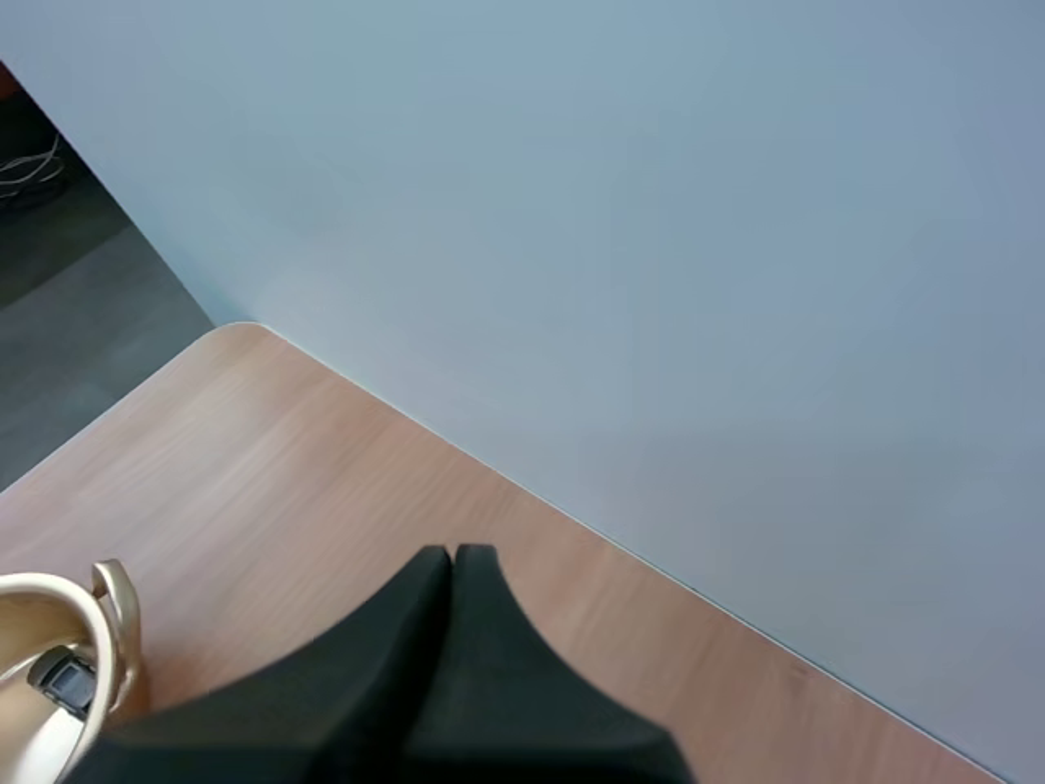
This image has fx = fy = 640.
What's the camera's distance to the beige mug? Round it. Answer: About 0.37 m.
